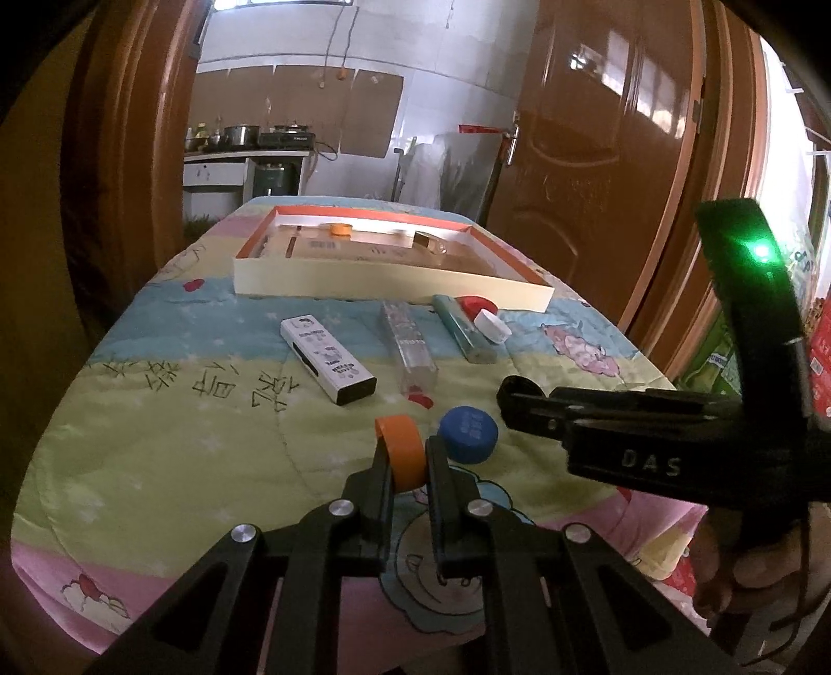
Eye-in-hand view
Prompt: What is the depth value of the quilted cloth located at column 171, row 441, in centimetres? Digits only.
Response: 11.5

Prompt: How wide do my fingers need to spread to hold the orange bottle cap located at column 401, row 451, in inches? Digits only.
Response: 0.5

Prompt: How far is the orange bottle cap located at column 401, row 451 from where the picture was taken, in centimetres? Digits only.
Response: 10.4

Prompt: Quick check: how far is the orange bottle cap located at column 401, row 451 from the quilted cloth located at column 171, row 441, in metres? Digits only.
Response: 0.109

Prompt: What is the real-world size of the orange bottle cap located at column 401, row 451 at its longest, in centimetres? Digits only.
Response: 2.7

